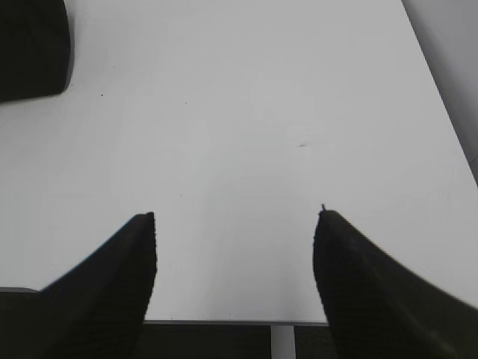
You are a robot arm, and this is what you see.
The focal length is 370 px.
**Check whether the bag at (30, 45) sits less than 20 cm away from the jaw tips.
[A] No
[B] Yes**
A

